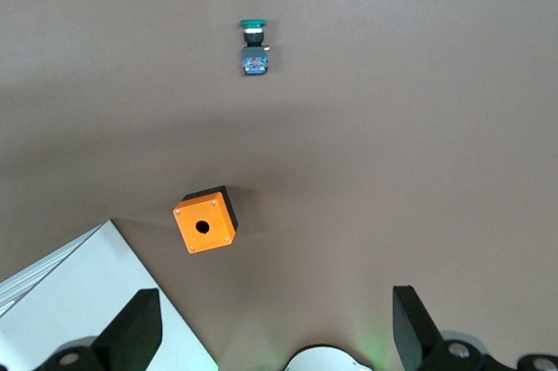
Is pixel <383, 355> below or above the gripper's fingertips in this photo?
below
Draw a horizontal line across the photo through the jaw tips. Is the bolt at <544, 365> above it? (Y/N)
N
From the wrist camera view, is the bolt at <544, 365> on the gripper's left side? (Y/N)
N
